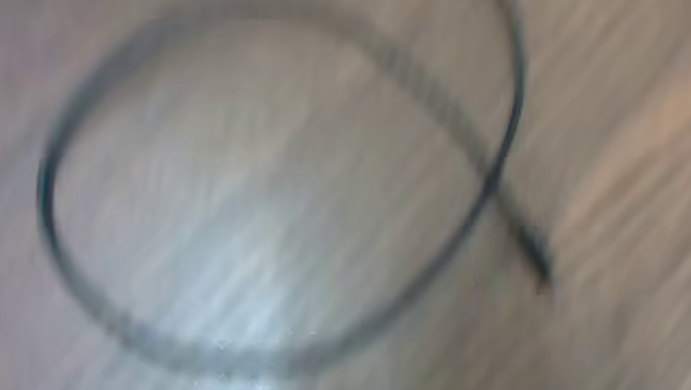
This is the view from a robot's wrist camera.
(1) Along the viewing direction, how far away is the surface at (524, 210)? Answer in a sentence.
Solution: The depth is 12.8 inches.
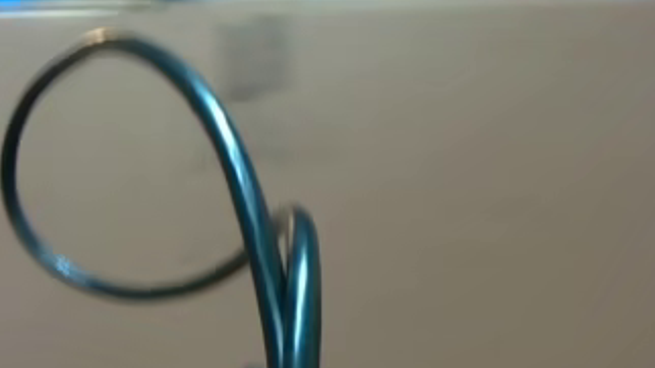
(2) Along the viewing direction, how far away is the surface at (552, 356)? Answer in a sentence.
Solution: The depth is 24.2 inches.
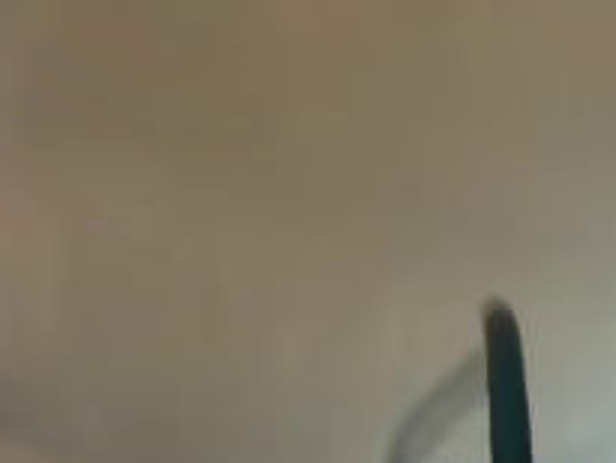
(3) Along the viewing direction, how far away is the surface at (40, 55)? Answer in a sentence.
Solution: The depth is 24.5 inches.
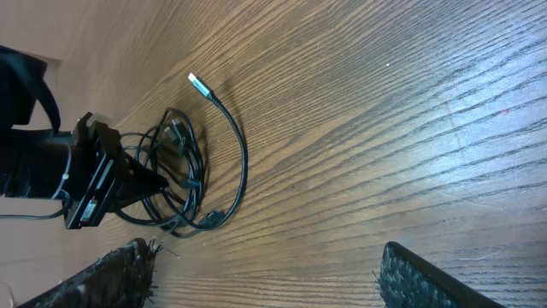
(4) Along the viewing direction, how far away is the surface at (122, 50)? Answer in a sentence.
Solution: The depth is 20.8 inches.
